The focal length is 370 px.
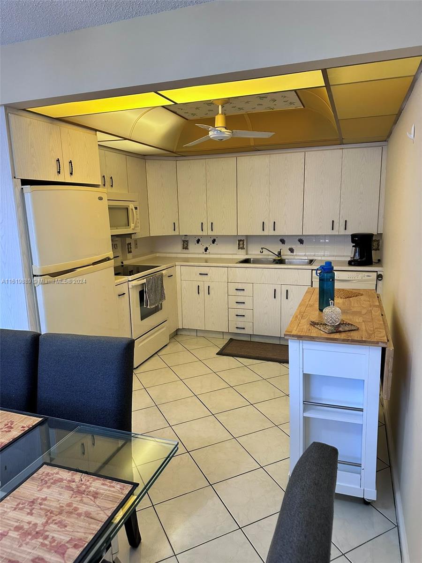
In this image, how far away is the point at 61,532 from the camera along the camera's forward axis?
38.1 inches

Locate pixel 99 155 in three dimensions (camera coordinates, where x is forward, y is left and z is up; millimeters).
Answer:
(3699, 1123, 1270)

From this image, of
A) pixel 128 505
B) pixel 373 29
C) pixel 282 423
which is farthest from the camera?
pixel 282 423

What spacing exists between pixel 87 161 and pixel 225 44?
1.76 m

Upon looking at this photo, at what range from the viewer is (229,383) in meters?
3.47

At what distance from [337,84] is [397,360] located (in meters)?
1.69

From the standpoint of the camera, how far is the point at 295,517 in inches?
26.3

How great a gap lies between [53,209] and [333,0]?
6.94ft

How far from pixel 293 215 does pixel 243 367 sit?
189 centimetres

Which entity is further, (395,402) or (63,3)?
(395,402)

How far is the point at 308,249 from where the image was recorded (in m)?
4.66

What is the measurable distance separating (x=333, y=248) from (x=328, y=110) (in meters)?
1.96

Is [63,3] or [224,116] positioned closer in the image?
[63,3]

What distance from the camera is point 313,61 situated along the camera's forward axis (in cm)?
166

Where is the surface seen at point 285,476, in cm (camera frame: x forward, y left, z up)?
(222, -45, -118)

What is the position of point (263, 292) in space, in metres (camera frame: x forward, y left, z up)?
(4.31, -0.62, -0.12)

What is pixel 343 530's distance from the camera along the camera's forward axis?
1.83m

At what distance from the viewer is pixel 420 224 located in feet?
5.50

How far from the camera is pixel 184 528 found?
1874 millimetres

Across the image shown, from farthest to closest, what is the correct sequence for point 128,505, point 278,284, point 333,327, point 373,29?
point 278,284 > point 333,327 > point 373,29 > point 128,505

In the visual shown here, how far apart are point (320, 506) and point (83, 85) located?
7.49 feet

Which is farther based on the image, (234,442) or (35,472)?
(234,442)

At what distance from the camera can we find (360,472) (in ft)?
6.39
